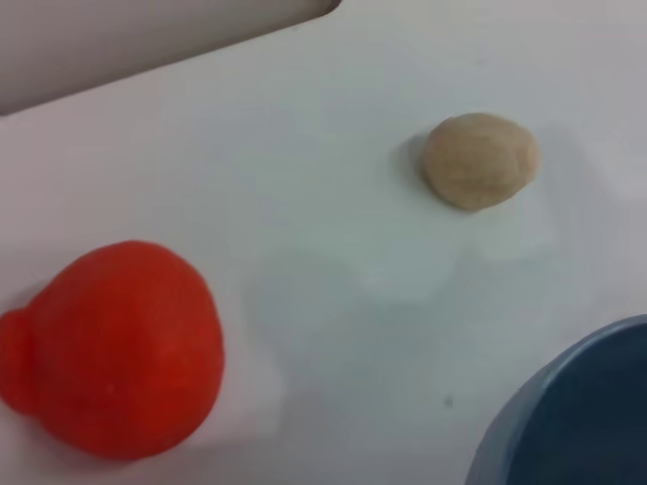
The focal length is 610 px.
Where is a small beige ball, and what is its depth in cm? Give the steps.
Location: (480, 160)
Opposite edges: (429, 188), (525, 129)
Size in pixels = √((525 - 429)² + (188 - 129)²) = 113 px
Physical size ≈ 6.4 cm
Depth = focal length × physical size / size in pixels = 610 × 6.4 / 113 = 34.5 cm
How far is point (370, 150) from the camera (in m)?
0.37
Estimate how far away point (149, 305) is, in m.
0.22
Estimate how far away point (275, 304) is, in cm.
30.5
